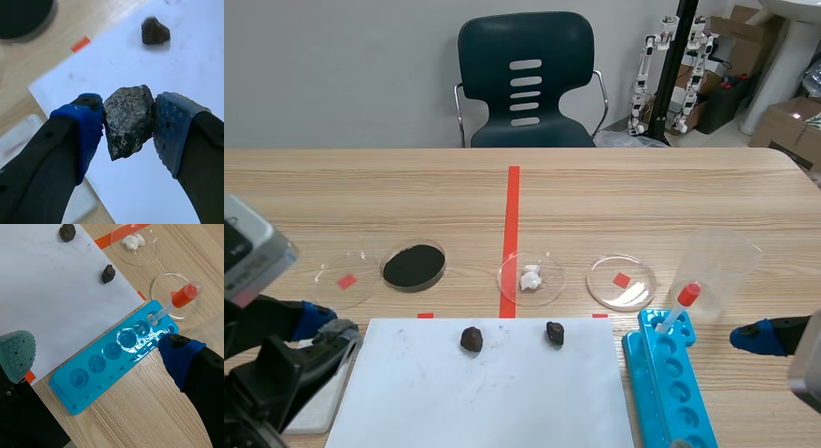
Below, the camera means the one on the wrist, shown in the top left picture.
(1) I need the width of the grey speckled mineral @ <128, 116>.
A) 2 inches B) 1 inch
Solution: B
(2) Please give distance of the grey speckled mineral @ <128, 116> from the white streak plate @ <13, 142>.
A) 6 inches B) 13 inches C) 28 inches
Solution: A
